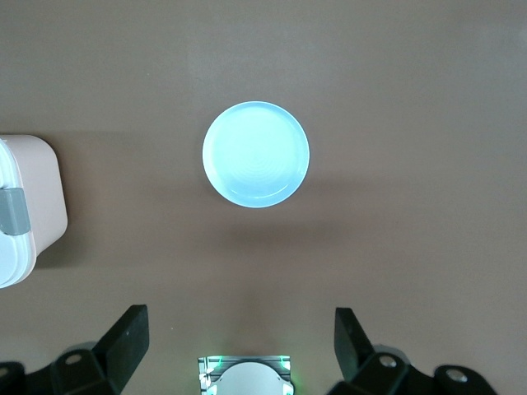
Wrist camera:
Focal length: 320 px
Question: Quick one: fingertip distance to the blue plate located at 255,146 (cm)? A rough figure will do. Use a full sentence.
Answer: The blue plate located at 255,146 lies roughly 43cm from the fingertips.

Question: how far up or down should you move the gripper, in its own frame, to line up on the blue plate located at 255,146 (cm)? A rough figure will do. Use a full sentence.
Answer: The TCP, moving up or down in the tool frame to center on the blue plate located at 255,146, needs to go 11cm up.

